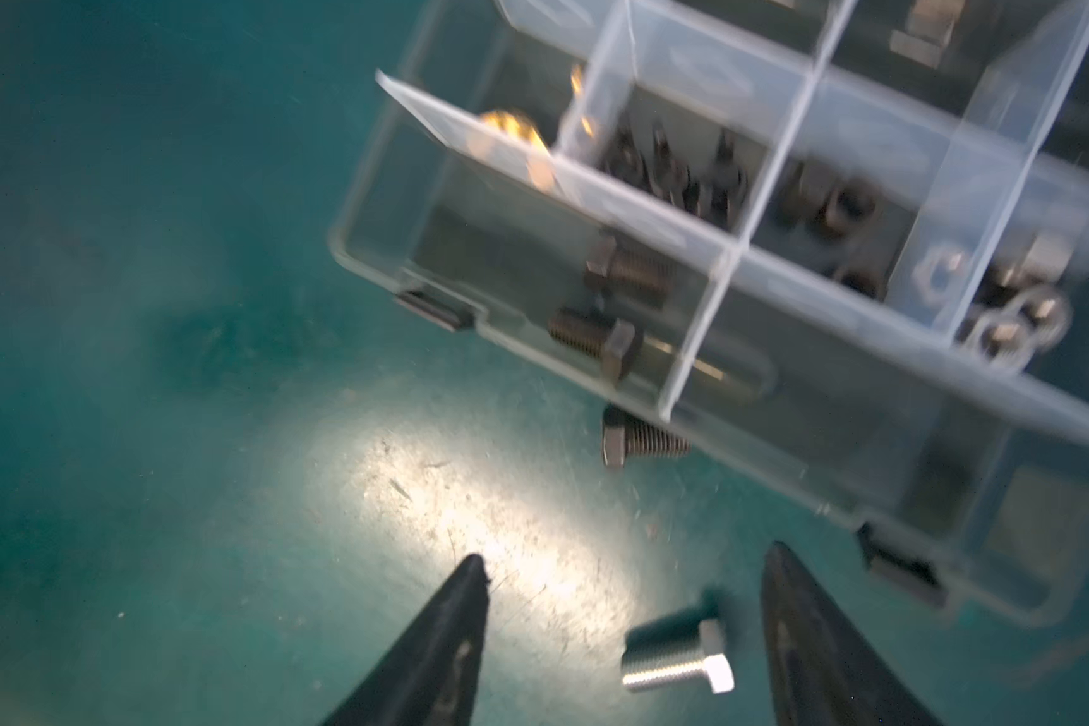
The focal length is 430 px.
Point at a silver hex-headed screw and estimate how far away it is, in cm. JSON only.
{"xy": [675, 659], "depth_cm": 19.0}
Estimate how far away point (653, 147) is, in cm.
20.3
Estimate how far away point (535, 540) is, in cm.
20.9
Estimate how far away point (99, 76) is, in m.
0.23
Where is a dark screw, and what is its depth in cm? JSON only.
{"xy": [640, 438], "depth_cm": 18.9}
